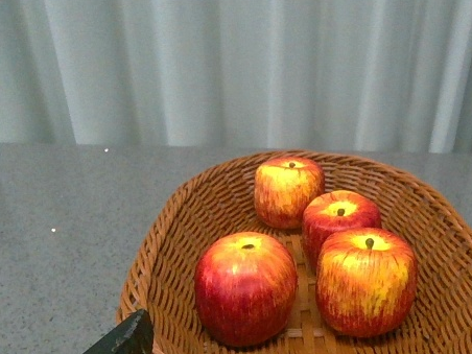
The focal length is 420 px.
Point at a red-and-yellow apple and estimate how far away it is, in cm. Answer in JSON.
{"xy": [246, 272], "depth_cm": 25.6}
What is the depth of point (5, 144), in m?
0.689
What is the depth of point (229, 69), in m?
0.654
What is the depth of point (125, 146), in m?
0.687
